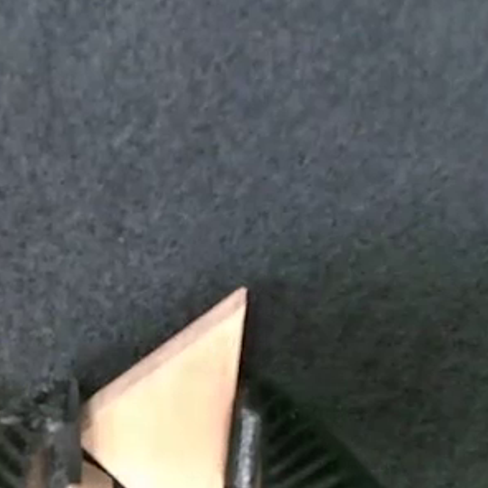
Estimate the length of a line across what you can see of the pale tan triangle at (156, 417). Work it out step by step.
Actual size ≈ 2.4 cm
Endpoints: (84, 409), (230, 427)
Apparent size = √((230 − 84)² + (427 − 409)²) = 147 px
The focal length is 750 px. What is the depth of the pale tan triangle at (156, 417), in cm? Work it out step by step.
Depth = focal length × actual size ÷ apparent size = 750 × 2.4 ÷ 147 = 12.2 cm
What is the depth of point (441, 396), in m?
0.124
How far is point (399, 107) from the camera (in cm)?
10.4
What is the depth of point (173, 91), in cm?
10.4
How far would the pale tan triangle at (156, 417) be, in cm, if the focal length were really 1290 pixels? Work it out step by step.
Depth = focal length × actual size ÷ apparent size = 1290 × 2.4 ÷ 147 = 21.1 cm
